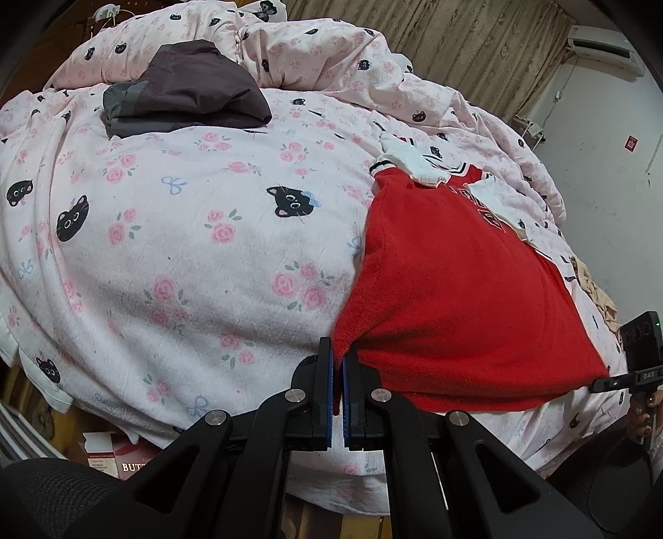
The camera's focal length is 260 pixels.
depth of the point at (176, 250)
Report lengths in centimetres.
10.5
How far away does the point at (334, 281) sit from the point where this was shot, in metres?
0.131
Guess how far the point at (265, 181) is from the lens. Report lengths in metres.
0.147
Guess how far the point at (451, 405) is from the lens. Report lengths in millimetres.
130
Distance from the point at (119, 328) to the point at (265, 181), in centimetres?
12.3
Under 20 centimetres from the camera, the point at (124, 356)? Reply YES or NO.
YES.
